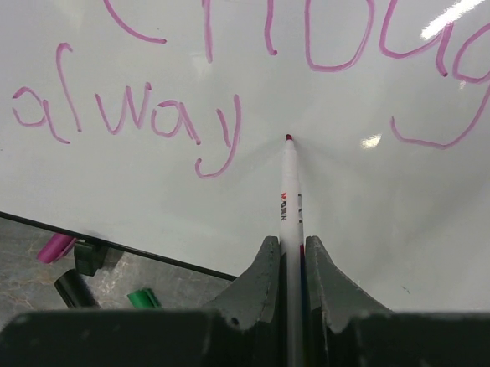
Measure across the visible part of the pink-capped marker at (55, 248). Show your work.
Physical size: about 2.7 cm
Edges: (44, 262), (68, 235)
Apparent size = sqrt((68 - 44)^2 + (262 - 235)^2) = 36 px
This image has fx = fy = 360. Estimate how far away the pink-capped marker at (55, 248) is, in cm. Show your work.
Distance from the camera = focal length * physical size / apparent size = 360 * 2.7 / 36 = 27.0 cm
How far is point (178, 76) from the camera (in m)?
0.179
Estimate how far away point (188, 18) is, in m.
0.161
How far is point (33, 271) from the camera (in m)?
0.280
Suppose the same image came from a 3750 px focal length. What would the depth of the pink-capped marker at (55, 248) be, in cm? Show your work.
Distance from the camera = focal length * physical size / apparent size = 3750 * 2.7 / 36 = 281.2 cm
